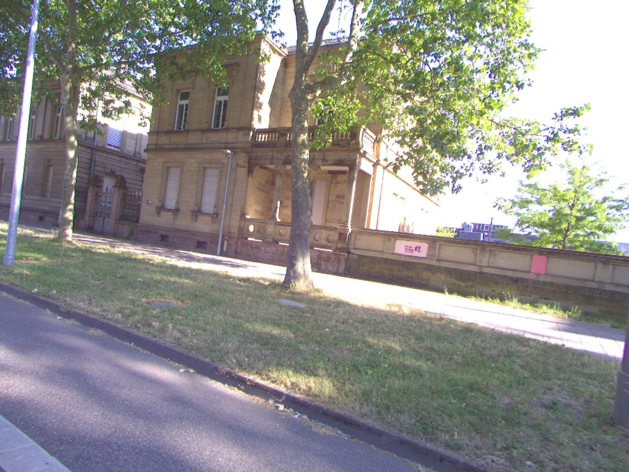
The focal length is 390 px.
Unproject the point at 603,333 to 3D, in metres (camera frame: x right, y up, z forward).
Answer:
(6.15, -2.01, 8.56)

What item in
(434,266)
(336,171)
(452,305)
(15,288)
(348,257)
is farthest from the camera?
(336,171)

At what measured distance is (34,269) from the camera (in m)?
7.90

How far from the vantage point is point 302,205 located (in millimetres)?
9082

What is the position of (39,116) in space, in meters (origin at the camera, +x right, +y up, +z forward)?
(-19.25, 8.04, 26.36)

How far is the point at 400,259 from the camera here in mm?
13722

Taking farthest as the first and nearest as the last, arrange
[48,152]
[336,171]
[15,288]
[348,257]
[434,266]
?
[48,152] → [336,171] → [348,257] → [434,266] → [15,288]

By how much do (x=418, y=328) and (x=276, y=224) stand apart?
10.0m

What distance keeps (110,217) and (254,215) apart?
1434cm

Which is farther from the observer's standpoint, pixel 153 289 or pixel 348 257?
pixel 348 257

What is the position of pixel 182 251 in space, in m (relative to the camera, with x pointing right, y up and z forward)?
(-6.12, -0.68, 17.70)

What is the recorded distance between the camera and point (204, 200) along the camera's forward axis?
18.3 meters

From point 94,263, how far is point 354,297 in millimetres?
6756

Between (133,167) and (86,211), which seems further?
(133,167)

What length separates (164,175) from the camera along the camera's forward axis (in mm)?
19549

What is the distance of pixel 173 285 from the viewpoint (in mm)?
8081

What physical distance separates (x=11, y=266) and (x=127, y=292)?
337 cm

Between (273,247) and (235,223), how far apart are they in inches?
91.4

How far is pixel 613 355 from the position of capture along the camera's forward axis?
21.9 ft

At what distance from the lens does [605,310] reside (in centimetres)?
1096

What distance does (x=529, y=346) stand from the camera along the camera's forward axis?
6.57 metres

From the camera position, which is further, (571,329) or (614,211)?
(614,211)

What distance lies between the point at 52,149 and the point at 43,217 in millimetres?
4372
